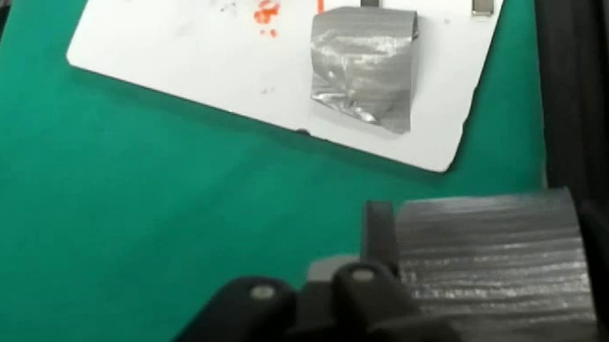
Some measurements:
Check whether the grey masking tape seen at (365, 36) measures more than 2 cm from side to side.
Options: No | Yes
Yes

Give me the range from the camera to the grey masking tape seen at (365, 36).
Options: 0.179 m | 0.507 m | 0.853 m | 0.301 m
0.301 m

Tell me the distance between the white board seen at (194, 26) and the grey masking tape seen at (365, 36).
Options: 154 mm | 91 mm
91 mm

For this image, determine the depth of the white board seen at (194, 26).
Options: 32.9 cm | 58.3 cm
32.9 cm

